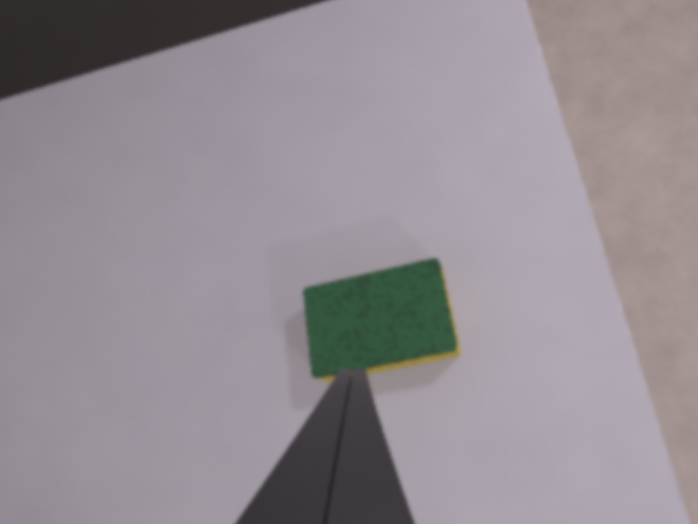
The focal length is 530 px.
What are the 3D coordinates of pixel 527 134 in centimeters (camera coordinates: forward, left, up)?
(37.7, -13.1, 9.4)

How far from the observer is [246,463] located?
36.2 cm

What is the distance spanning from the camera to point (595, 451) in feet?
0.99

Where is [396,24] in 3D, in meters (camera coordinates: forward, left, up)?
(0.444, -0.042, 0.203)

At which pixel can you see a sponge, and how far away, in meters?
(379, 320), 0.338 meters

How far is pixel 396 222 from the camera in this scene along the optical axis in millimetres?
385

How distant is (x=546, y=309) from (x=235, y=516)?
0.791ft

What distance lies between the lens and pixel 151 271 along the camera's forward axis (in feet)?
1.43

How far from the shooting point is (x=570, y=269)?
33.9cm

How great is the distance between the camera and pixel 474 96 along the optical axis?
0.40 m

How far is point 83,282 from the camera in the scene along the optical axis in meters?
0.45

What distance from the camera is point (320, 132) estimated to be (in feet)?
1.41
